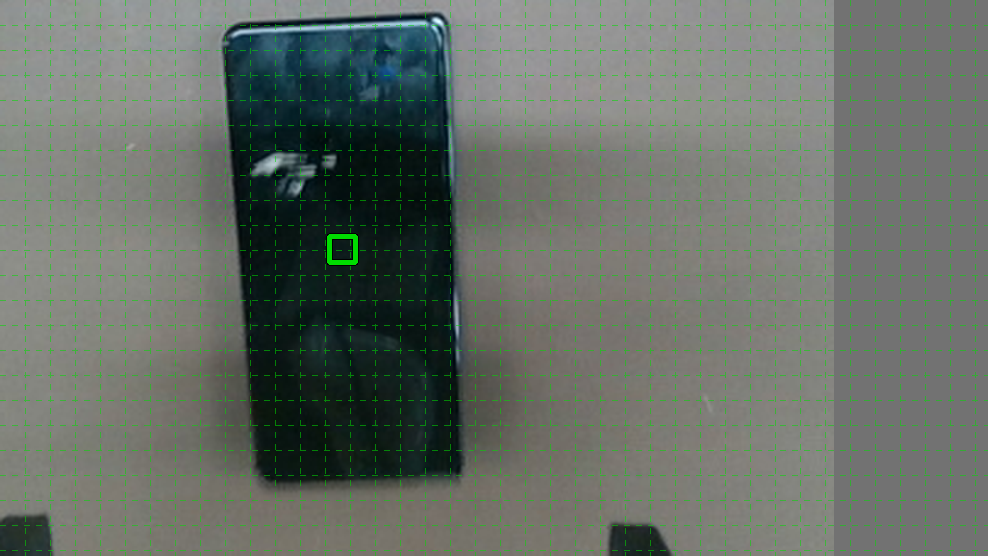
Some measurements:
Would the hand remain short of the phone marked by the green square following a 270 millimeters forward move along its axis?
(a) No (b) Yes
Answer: a
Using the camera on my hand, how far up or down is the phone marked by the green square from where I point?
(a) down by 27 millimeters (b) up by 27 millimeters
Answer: b
